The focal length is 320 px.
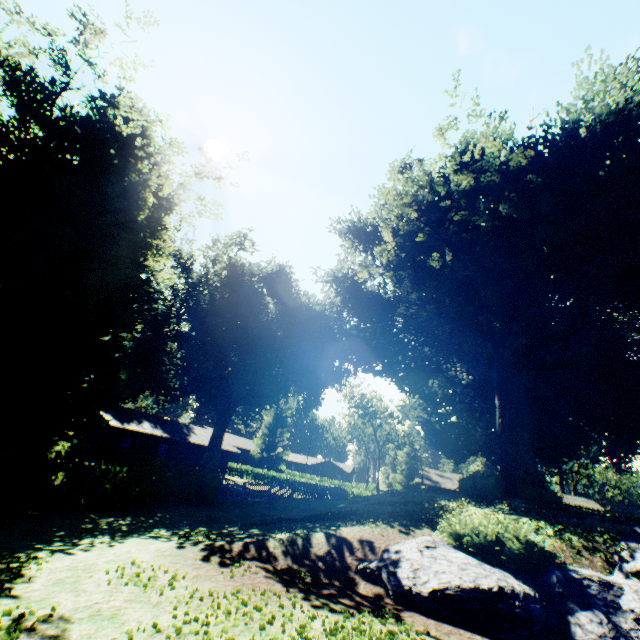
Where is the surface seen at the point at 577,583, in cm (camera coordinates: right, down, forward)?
(642, 657, 798)

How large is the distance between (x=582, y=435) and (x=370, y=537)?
3982 cm

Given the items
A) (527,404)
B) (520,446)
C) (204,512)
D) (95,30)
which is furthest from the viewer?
(527,404)

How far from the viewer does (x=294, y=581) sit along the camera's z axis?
310 inches

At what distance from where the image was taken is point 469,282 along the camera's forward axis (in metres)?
23.3

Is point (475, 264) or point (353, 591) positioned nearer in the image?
point (353, 591)

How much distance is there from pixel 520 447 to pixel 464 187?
61.8ft

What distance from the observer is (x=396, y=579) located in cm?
819

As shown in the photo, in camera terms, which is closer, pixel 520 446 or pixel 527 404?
pixel 520 446

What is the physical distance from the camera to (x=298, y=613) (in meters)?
6.21

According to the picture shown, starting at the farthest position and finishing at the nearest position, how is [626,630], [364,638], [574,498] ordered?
[574,498]
[626,630]
[364,638]

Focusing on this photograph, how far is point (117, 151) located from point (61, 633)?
75.9ft

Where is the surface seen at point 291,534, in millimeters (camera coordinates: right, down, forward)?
(-927, 6975, 10406)

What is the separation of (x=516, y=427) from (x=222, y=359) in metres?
28.9

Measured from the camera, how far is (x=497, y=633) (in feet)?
23.3

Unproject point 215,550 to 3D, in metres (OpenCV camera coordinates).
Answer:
(-2.84, 6.27, 8.70)

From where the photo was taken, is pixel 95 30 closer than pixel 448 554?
No

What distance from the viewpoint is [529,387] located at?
96.5 feet

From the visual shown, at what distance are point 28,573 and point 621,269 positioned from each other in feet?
95.8

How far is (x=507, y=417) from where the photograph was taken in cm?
2461

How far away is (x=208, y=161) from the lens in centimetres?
1444

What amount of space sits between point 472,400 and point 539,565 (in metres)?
32.0

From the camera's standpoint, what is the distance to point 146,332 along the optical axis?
23.4 metres
